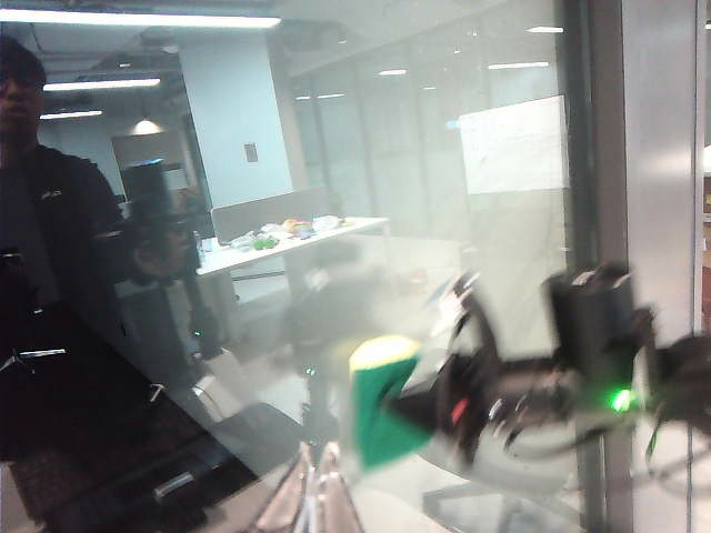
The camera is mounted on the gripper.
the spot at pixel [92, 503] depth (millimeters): 1079
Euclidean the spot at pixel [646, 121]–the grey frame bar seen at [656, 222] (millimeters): 143
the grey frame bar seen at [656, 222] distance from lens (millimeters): 709
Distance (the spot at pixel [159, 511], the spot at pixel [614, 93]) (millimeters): 1095
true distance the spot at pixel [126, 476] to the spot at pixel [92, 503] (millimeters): 86
